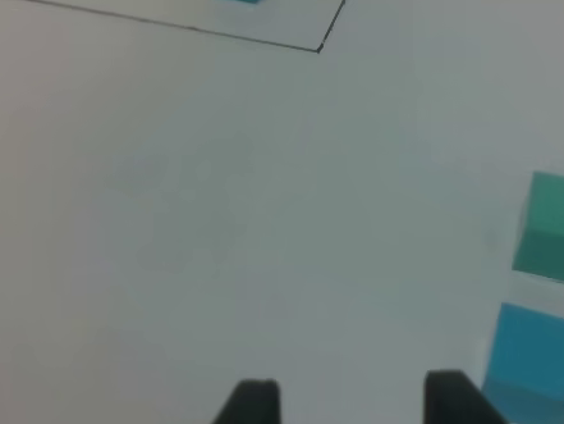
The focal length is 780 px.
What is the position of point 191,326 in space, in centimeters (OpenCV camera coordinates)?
(-4.5, 5.7, 39.1)

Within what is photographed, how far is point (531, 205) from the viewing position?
38.9cm

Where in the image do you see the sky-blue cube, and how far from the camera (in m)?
(535, 366), 0.332 m

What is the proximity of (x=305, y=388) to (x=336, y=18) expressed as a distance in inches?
11.11

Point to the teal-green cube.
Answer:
(563, 226)

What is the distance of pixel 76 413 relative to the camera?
363 millimetres

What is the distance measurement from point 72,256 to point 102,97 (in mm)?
123

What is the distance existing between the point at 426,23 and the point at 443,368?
26.6cm

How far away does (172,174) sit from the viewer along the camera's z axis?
456 millimetres

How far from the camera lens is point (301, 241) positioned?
422 millimetres

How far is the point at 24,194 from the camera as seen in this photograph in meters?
0.450

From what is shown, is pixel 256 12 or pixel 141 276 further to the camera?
pixel 256 12

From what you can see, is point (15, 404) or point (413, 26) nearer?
point (15, 404)

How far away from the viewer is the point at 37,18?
1.807ft

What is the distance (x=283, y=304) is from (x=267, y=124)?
0.131 m

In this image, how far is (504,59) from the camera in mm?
513

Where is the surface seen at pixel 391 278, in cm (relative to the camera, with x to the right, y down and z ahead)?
(5.8, 3.5, 40.5)

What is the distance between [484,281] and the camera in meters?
0.402
